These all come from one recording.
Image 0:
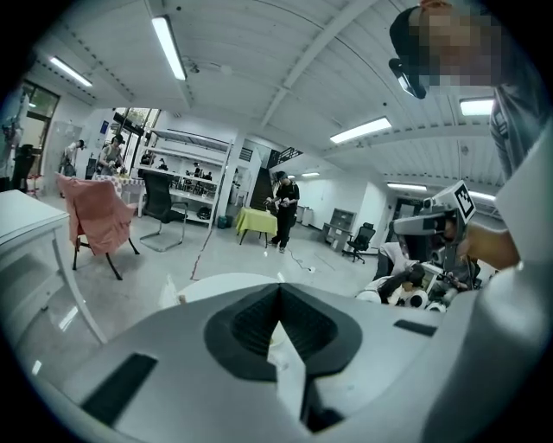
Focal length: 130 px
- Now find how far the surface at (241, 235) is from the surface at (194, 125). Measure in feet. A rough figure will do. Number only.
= 22
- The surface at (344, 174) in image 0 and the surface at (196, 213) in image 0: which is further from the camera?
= surface at (344, 174) in image 0
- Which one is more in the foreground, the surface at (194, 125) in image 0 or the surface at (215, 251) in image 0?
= surface at (215, 251) in image 0
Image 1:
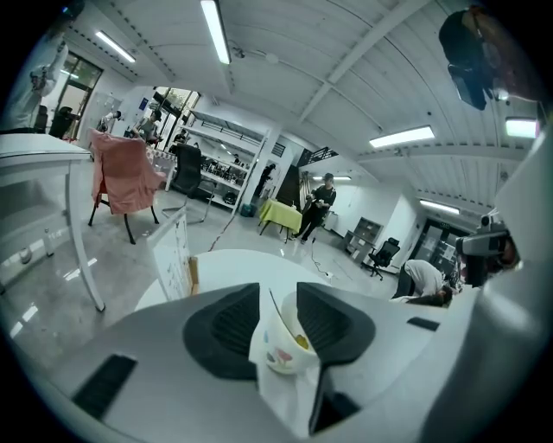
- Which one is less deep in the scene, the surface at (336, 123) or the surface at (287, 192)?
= surface at (336, 123)
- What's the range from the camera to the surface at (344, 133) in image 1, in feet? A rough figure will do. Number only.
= 8
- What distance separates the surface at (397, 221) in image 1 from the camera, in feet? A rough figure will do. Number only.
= 10
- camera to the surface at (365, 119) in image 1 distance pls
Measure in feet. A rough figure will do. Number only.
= 6
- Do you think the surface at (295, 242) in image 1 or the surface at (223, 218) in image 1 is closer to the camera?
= surface at (223, 218) in image 1
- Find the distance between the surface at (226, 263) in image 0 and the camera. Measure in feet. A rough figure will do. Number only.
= 5
